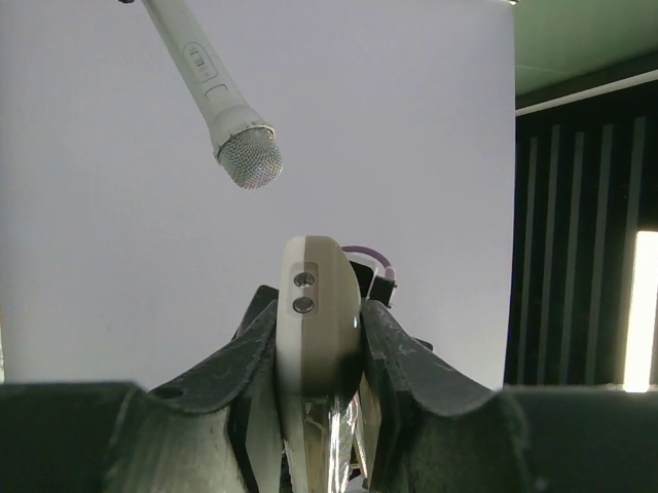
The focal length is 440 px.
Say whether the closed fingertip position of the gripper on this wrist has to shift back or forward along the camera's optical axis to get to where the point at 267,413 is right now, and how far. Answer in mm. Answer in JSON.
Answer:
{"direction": "back", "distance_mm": 64}

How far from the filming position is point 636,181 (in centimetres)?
189.0

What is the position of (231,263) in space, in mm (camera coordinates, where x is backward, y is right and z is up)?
(-792, -173, -30)

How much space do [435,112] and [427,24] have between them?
0.17 meters

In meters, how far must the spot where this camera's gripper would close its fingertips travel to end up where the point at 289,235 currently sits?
0.67

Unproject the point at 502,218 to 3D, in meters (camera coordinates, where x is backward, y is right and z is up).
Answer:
(-0.926, 0.366, 0.060)

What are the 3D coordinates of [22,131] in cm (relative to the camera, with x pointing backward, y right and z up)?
(-68.3, -47.3, 17.7)

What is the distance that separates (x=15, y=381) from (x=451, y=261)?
802mm

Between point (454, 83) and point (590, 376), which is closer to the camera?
point (454, 83)

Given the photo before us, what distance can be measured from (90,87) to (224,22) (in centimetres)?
24.4

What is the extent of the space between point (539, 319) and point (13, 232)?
243.3cm

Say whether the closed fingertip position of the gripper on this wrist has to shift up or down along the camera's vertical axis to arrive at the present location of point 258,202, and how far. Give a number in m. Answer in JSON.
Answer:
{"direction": "up", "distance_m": 0.098}

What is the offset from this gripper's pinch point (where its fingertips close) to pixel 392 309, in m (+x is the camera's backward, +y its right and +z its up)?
(-0.733, 0.127, -0.106)

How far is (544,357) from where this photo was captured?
2383 mm

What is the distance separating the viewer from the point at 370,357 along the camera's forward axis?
0.10 m

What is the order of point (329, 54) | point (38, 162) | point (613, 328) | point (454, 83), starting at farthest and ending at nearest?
point (613, 328) > point (454, 83) > point (329, 54) > point (38, 162)

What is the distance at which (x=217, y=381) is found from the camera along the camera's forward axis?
7.9 centimetres

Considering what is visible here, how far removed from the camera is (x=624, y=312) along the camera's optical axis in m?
1.96

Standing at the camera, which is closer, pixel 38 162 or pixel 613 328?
pixel 38 162

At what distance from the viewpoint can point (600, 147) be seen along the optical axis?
6.745ft

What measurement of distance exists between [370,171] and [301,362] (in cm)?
76.9

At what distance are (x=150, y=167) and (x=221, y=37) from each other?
0.25m

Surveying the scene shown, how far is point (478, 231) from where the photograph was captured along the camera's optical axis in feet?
3.00

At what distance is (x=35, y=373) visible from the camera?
28.15 inches

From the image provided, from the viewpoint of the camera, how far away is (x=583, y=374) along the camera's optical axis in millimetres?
2158

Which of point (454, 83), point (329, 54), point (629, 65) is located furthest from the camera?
point (629, 65)

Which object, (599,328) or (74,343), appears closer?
(74,343)
